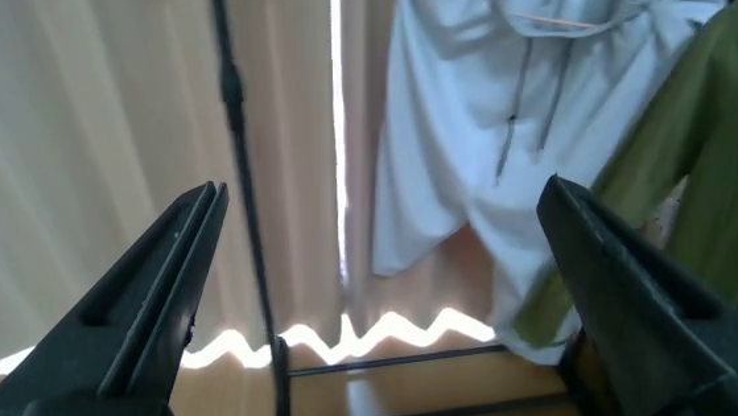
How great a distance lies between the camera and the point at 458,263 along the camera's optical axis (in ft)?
4.01

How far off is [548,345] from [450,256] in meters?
0.37

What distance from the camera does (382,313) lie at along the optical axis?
1.31 metres

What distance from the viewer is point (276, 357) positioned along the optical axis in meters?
1.02

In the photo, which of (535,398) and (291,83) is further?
(535,398)

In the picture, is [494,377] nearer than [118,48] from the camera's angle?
No

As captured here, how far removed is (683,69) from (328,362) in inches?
41.95

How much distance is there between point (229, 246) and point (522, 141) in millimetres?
700

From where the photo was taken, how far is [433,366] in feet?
4.08

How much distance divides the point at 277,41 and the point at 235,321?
80.6 cm

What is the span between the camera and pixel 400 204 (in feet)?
3.07

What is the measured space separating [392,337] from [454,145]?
73.0 cm

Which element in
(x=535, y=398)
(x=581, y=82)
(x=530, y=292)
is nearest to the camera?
(x=581, y=82)

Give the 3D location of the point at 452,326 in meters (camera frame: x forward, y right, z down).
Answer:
(1.324, 0.247, 0.360)

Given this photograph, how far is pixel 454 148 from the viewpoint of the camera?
78.0cm

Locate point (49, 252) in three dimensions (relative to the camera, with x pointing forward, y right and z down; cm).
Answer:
(97.8, -75.1, 10.5)

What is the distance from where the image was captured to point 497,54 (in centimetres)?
67.8

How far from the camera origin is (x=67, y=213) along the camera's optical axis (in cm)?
94.7

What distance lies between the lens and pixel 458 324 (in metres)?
1.33

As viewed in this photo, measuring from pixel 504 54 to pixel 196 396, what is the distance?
1144 mm

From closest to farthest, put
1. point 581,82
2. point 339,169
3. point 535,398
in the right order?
point 581,82, point 339,169, point 535,398

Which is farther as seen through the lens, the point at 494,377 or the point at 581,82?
the point at 494,377

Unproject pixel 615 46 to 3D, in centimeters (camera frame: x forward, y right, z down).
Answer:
(56.9, 31.4, -20.6)
